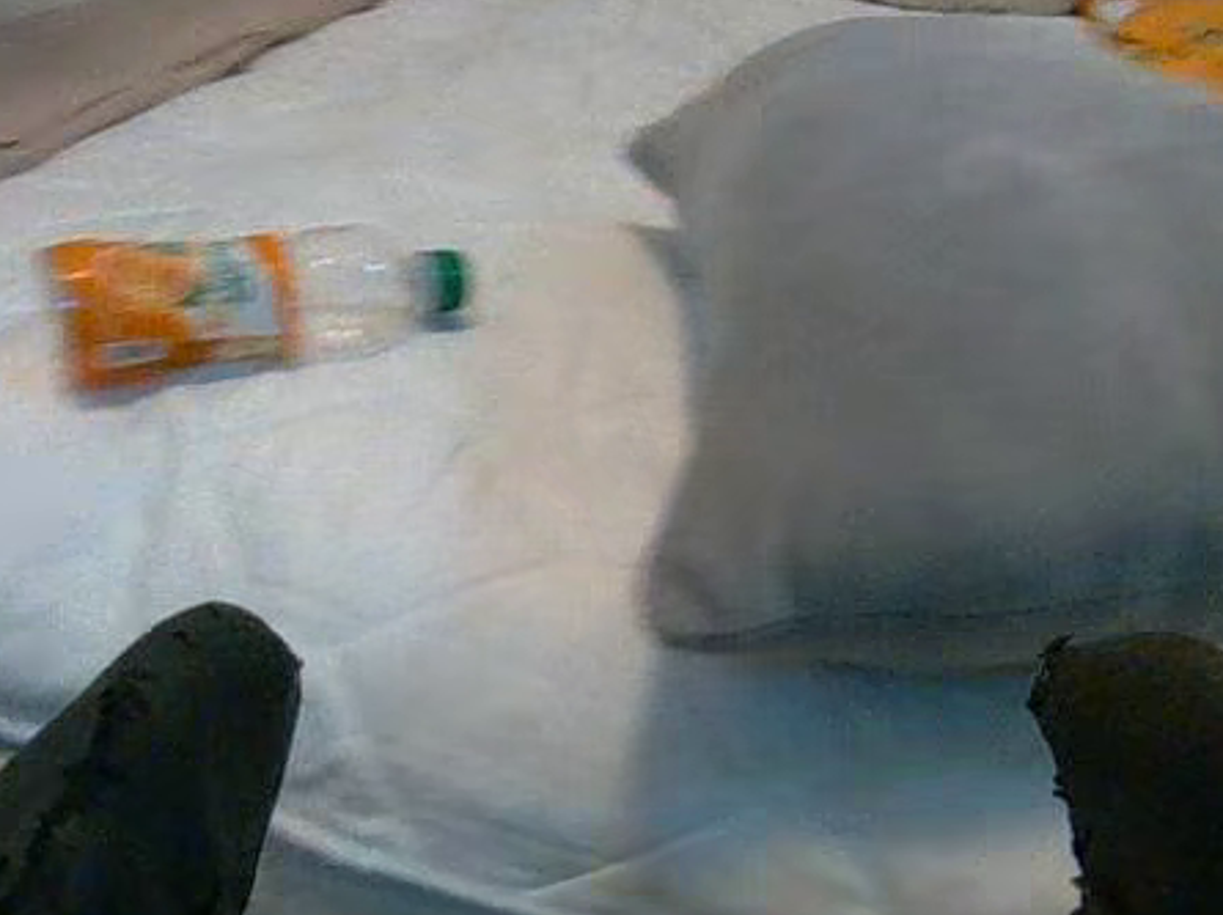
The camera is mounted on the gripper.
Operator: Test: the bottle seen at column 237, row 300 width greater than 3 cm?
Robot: yes
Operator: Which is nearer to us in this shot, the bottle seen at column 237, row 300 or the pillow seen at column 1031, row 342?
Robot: the pillow
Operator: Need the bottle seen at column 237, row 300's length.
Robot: about 17.9 cm
